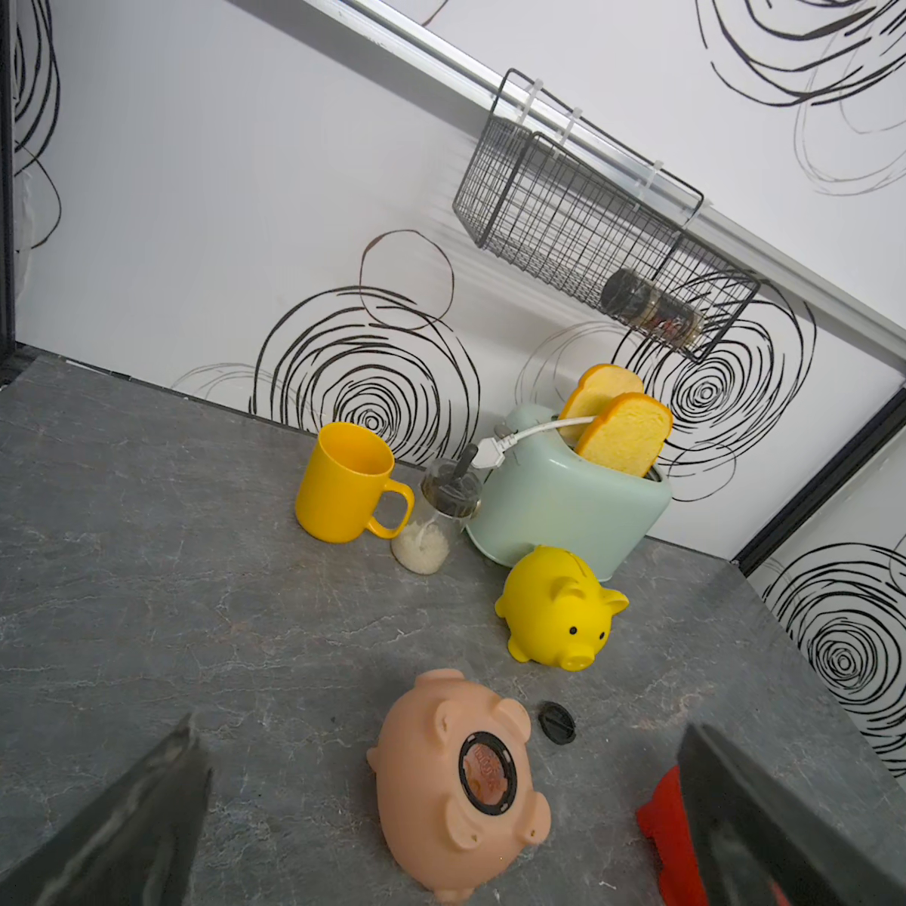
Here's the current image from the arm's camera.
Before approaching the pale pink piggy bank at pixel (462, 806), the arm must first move 1 cm right and 22 cm down.
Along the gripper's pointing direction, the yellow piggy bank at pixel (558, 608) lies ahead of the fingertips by 31 cm.
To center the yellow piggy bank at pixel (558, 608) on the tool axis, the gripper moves 11 cm right and 25 cm down.
